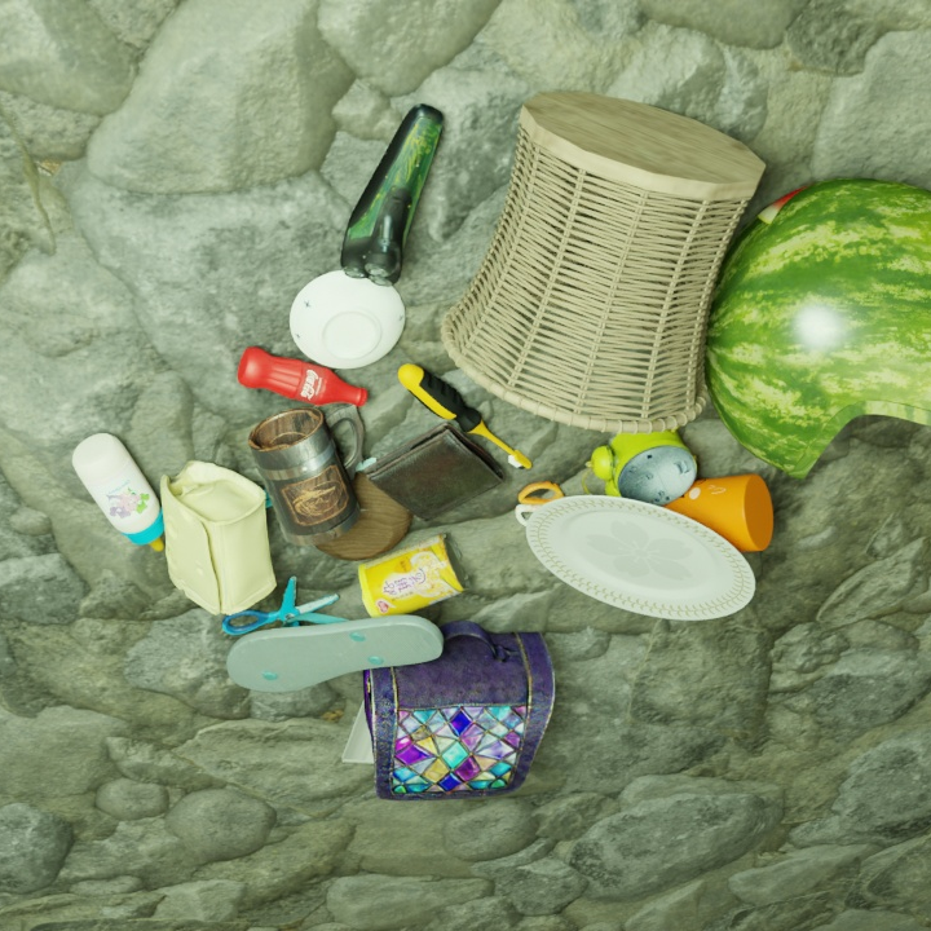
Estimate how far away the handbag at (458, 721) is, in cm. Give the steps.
Opposite edges: (362, 708), (553, 708)
Physical span parallel to the image plane ~ 21.7 cm
Span in pixels = 553 - 362 = 191 px
Focal length ~ 1190 px
Distance from the camera = focal length * physical span / span in pixels = 1190 * 21.7 / 191 = 135.2 cm
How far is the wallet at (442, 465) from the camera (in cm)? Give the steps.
Opposite edges: (388, 496), (483, 448)
Physical span parallel to the image plane ~ 10.5 cm
Span in pixels = sqrt((483 - 388)**2 + (496 - 448)**2) = 106 px
Distance from the camera = focal length * physical span / span in pixels = 1190 * 10.5 / 106 = 117.9 cm
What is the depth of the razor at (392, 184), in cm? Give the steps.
Opposite edges: (424, 104), (372, 281)
Physical span parallel to the image plane ~ 14.9 cm
Span in pixels = sqrt((424 - 372)**2 + (281 - 104)**2) = 184 px
Distance from the camera = focal length * physical span / span in pixels = 1190 * 14.9 / 184 = 96.4 cm
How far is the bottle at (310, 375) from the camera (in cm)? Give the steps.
Opposite edges: (238, 362), (366, 400)
Physical span parallel to the image plane ~ 12.1 cm
Span in pixels = sqrt((366 - 238)**2 + (400 - 362)**2) = 134 px
Distance from the camera = focal length * physical span / span in pixels = 1190 * 12.1 / 134 = 107.5 cm
